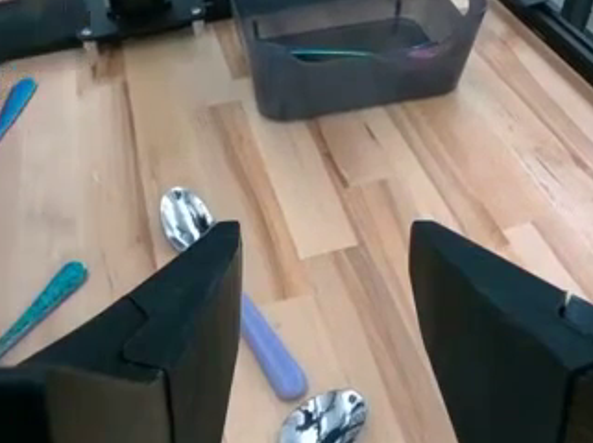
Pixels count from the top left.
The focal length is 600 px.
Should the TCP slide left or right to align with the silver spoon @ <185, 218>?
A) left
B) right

A

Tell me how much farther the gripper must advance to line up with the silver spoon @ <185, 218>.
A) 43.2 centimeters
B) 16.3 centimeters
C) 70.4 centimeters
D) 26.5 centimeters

D

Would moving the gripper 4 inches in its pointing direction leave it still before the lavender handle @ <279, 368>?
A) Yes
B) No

A

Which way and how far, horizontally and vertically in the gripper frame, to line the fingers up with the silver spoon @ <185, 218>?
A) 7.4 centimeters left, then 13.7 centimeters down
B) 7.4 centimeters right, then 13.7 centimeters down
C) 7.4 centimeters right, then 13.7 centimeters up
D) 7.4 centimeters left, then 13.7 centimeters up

A

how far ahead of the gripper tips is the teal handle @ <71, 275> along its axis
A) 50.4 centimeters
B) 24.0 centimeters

B

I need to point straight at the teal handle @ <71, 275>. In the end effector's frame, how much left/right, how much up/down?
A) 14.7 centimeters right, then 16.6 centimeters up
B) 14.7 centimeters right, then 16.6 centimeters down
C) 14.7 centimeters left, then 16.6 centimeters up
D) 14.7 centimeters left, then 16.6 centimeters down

D

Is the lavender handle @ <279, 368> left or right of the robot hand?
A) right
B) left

B

